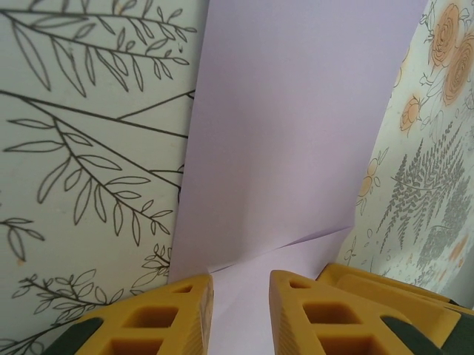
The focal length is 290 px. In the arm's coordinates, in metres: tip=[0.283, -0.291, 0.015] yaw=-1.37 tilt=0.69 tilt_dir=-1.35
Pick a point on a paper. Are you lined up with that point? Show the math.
Paper: at (295, 79)
Where the gripper would land if lowered vertically: (227, 275)
Offset right in the picture ≈ 0.027 m
Offset up in the picture ≈ 0.061 m
Picture right, in the arm's axes = (cos(yaw), sin(yaw)) = (cos(-1.37), sin(-1.37)) = (0.199, -0.980)
Picture up, in the arm's axes = (-sin(yaw), cos(yaw)) = (0.980, 0.199)
Move = offset right · picture right + offset up · picture up = 0.027 · (0.199, -0.980) + 0.061 · (0.980, 0.199) = (0.065, -0.014) m
Goal = tip + move = (0.283, -0.291) + (0.065, -0.014) = (0.348, -0.305) m
Length of the move = √(0.065² + (-0.014)²) = 0.066 m
Lined up (within 0.02 m)? 0.066 ≥ 0.02, so no
